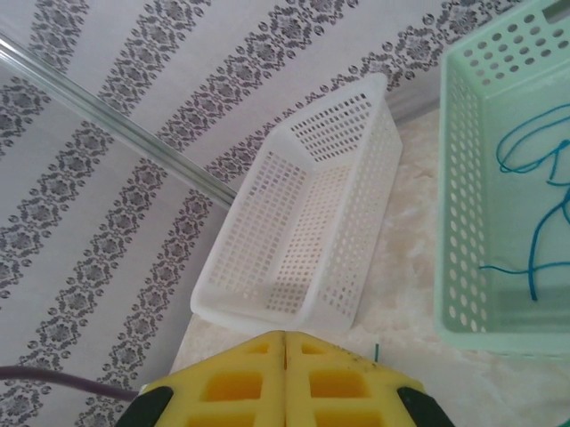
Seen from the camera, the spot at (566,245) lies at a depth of 27.8 cm.
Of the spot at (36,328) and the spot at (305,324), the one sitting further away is the spot at (36,328).
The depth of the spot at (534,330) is 26.5 cm.
